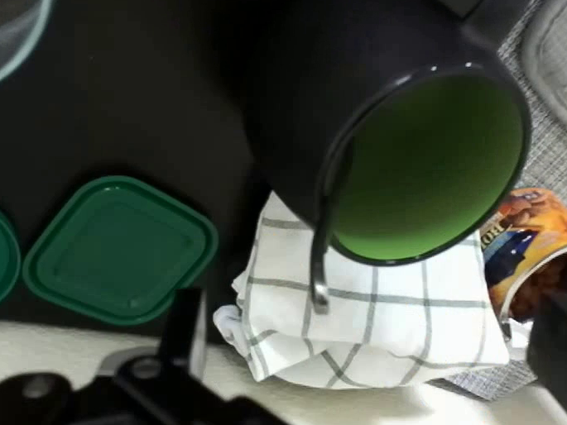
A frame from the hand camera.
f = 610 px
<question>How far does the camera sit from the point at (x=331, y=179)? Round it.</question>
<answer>about 21 cm</answer>
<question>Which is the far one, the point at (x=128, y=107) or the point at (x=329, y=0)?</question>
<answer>the point at (x=128, y=107)</answer>
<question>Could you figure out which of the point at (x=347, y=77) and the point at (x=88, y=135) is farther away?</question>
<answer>the point at (x=88, y=135)</answer>
